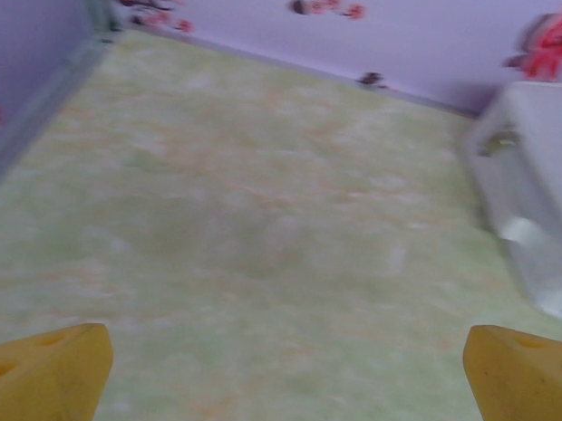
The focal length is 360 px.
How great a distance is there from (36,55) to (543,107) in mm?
590

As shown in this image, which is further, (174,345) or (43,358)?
(174,345)

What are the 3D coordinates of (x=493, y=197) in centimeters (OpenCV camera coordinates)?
(22.5, -1.3, 37.3)

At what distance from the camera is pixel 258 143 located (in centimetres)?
41.2

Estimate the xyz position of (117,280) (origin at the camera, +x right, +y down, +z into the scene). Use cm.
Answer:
(-14.0, 6.0, 30.4)

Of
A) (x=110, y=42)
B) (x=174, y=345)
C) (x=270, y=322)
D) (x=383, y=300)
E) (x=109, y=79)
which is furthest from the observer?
(x=110, y=42)

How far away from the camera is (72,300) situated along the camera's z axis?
0.951 ft

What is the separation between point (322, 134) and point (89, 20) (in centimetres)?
37.3

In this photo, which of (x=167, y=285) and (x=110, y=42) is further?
(x=110, y=42)

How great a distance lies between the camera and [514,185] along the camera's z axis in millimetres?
354

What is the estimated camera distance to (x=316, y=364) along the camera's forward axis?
292 millimetres

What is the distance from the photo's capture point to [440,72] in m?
0.49

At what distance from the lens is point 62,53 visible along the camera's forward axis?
1.558 ft

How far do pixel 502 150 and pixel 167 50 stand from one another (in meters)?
0.43

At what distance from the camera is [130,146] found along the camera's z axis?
1.255 ft

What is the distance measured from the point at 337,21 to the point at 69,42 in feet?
1.20

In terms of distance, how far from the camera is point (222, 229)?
34.5 cm

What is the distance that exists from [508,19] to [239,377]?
497 mm

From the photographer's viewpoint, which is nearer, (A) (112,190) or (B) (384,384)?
(B) (384,384)

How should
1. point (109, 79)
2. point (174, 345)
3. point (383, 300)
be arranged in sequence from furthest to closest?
point (109, 79)
point (383, 300)
point (174, 345)

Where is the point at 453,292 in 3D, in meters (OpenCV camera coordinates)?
(0.169, 0.081, 0.345)

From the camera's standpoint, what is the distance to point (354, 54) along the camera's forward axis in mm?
498

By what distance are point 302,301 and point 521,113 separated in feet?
0.97
